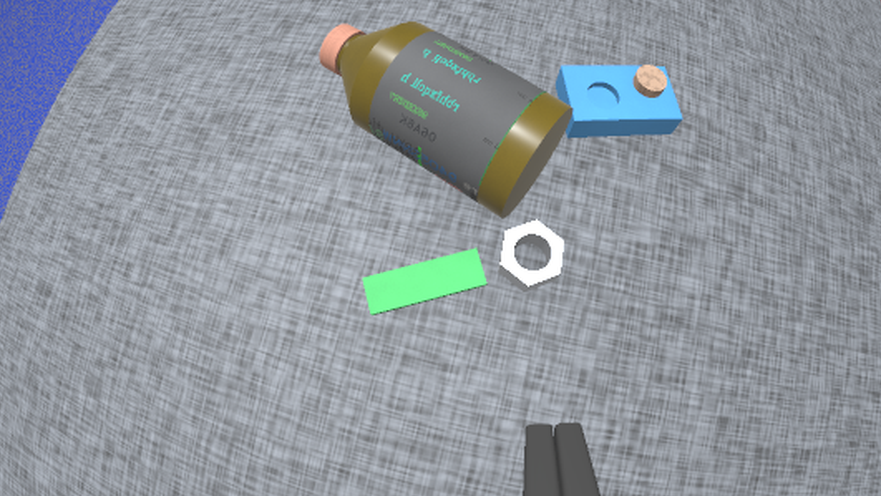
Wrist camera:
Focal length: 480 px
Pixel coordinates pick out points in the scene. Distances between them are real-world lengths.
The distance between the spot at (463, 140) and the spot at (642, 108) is 12.8 cm.
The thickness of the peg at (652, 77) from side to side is 2.1 cm.
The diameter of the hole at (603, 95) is 2.1 cm.
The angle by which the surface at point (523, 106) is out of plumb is 83 degrees.
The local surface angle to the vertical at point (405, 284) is 90 degrees.
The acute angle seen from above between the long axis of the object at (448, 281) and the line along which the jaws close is 15 degrees.
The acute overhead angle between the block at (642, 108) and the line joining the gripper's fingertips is 6 degrees.
